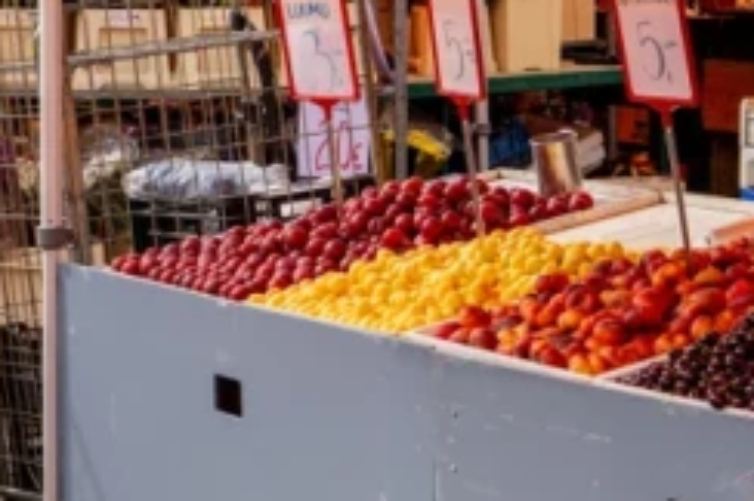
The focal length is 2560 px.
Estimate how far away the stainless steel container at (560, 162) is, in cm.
634.8
